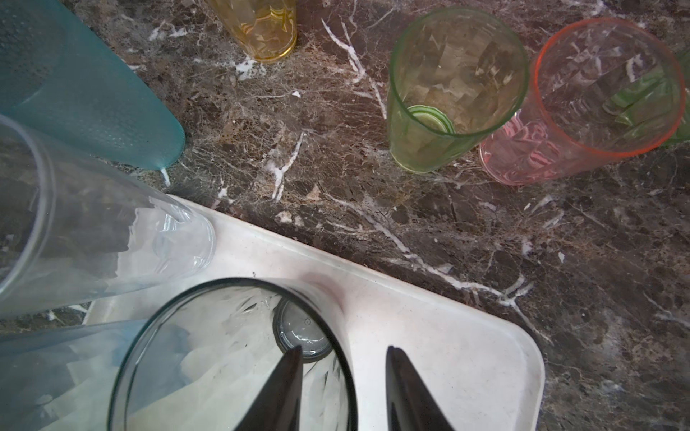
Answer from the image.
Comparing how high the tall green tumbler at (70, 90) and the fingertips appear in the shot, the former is higher.
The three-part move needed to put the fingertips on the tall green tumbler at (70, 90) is 16cm left, 9cm up and 10cm forward.
